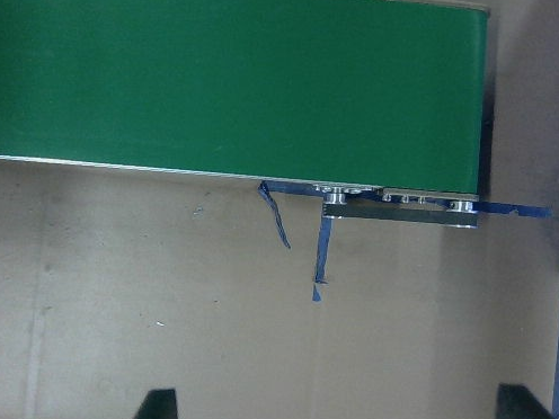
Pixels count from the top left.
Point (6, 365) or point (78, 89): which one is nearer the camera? point (78, 89)
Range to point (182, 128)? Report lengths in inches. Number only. 16.1
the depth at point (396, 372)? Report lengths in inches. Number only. 19.0
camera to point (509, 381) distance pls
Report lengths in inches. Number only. 19.2
